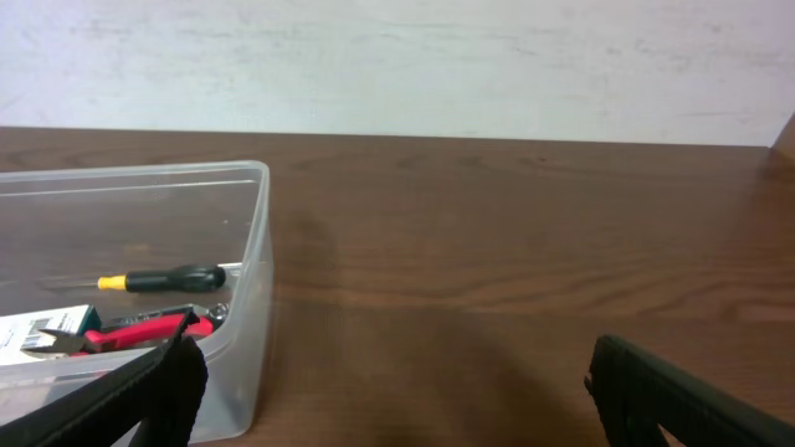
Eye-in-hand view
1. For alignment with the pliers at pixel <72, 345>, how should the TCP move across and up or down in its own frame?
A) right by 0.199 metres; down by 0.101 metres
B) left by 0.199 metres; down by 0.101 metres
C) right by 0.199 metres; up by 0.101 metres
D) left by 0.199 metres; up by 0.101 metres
B
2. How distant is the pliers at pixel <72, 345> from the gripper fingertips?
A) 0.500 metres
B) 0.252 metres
B
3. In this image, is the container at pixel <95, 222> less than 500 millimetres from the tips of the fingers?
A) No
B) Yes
B
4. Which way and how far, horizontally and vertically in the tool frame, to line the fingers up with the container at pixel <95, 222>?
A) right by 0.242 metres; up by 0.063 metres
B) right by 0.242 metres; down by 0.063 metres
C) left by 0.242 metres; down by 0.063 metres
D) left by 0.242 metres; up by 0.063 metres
C
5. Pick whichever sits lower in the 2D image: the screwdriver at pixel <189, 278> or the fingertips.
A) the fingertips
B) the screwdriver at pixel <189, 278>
A
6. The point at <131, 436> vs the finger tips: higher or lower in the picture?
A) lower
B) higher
A
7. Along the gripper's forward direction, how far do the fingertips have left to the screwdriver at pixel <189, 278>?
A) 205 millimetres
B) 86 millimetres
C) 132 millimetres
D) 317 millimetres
A
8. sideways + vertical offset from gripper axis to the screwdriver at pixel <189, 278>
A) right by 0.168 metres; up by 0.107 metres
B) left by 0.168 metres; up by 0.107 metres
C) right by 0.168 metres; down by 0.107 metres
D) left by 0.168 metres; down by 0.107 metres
D
